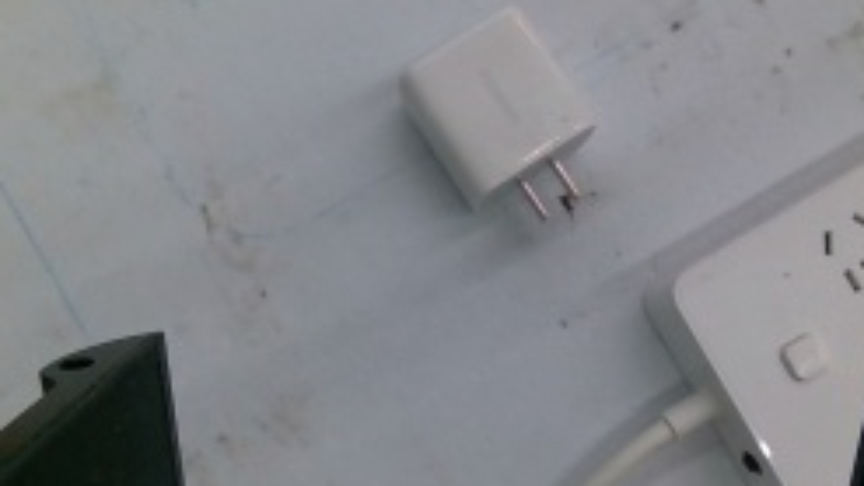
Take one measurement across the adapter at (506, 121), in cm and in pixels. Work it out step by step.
True size ~ 4.9 cm
Endpoints: (441, 165), (570, 79)
Apparent size = sqrt((570 - 441)**2 + (165 - 79)**2) = 155 px
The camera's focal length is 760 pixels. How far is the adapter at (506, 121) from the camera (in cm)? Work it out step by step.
Depth = focal length * true size / apparent size = 760 * 4.9 / 155 = 24.0 cm
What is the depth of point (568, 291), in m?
0.266
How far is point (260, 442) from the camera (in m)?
0.260
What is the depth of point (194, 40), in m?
0.266
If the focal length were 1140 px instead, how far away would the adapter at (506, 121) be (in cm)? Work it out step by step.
Depth = focal length * true size / apparent size = 1140 * 4.9 / 155 = 36.0 cm
